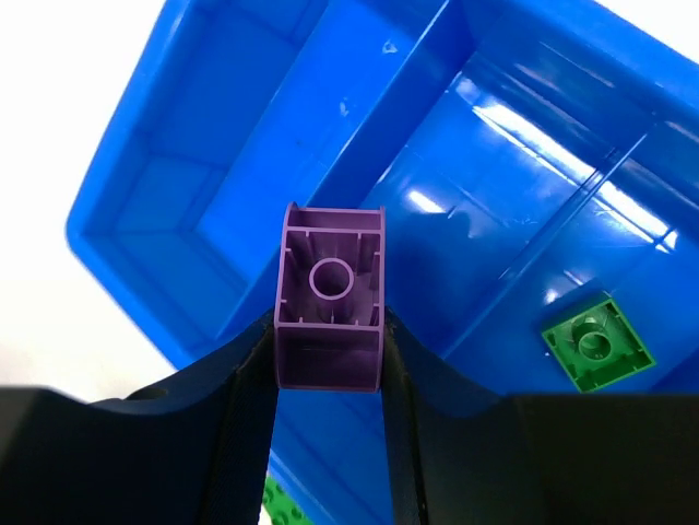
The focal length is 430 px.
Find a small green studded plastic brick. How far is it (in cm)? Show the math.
Location: (595, 345)
Endpoints: (563, 369), (631, 327)
Size in pixels = √((631 − 563)² + (369 − 327)²) = 80 px
Actual size ≈ 3.2 cm
Depth = focal length × actual size / size in pixels = 430 × 3.2 / 80 = 17.2 cm
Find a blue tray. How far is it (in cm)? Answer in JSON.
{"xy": [520, 133], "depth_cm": 19.9}
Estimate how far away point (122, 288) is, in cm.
19.8
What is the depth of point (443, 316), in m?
0.222
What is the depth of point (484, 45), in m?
0.178
